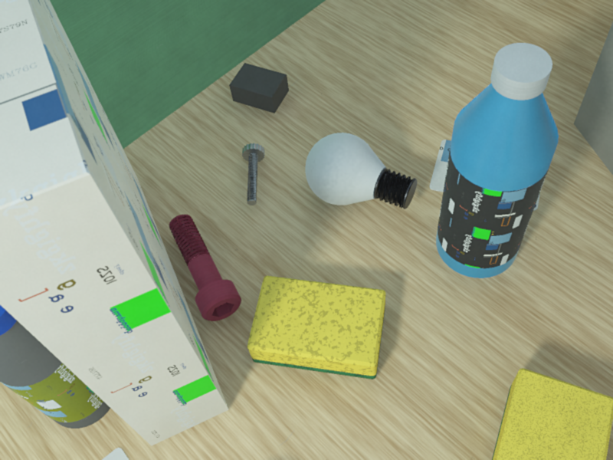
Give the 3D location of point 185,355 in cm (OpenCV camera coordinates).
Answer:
(-6.7, 6.9, 36.6)

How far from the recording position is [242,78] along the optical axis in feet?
1.957

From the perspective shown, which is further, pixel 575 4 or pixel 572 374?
pixel 575 4

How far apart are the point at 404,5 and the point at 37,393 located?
1.613 ft

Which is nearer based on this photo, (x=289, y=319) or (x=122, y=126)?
(x=289, y=319)

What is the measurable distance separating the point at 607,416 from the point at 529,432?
48 mm

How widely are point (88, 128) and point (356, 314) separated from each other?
0.230m

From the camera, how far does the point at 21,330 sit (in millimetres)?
363

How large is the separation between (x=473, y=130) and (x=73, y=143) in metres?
0.236

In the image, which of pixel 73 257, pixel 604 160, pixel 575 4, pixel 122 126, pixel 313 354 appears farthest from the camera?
pixel 122 126

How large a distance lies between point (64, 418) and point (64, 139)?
0.263 m

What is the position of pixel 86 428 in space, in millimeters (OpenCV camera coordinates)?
(-152, 137, 458)

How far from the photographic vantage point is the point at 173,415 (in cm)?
42.4

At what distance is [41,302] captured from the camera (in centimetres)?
27.5

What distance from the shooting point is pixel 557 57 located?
1.997ft

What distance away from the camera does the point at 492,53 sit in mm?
618

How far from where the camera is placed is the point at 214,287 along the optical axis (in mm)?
474

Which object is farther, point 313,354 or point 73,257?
point 313,354

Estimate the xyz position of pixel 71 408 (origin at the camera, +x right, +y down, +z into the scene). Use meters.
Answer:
(-0.152, 0.115, 0.428)

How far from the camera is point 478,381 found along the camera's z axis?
453 millimetres

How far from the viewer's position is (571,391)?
410 mm

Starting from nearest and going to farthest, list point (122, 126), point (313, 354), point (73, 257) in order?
point (73, 257), point (313, 354), point (122, 126)

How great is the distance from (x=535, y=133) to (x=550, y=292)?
15.6cm
